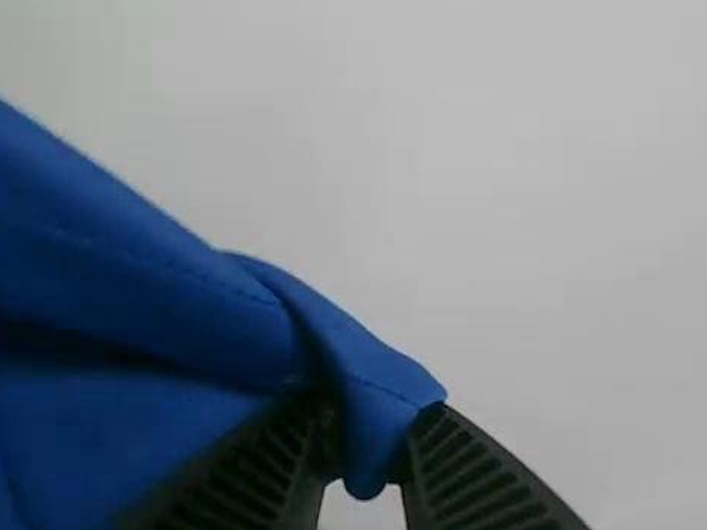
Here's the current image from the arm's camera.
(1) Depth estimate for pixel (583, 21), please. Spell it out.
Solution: Forty-five centimetres
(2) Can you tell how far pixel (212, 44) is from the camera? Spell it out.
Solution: Forty-six centimetres
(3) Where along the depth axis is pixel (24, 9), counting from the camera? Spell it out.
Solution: Forty-six centimetres
